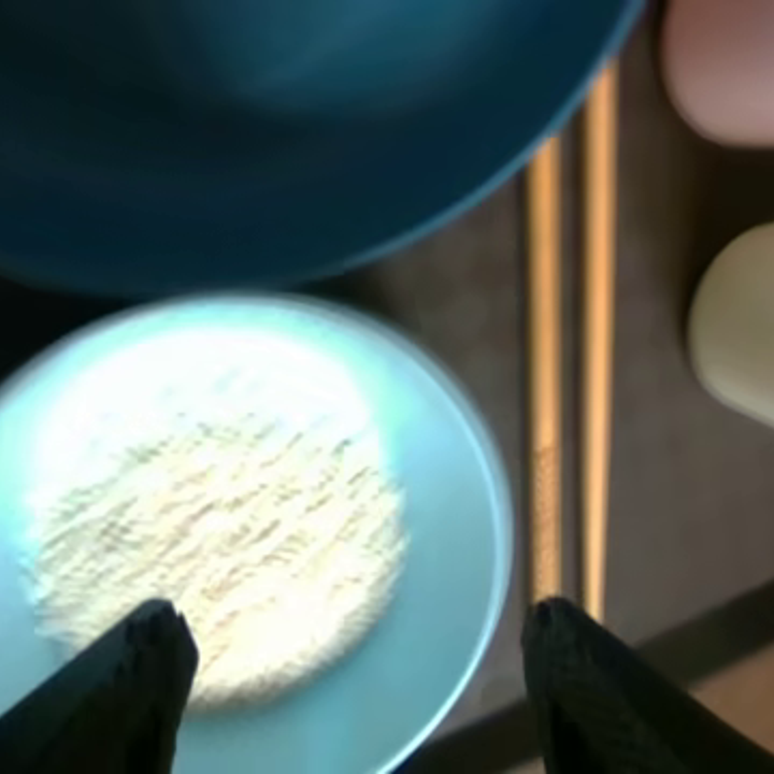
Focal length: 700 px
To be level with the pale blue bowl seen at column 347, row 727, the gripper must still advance 5.8 cm.
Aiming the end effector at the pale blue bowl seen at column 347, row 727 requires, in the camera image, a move down.
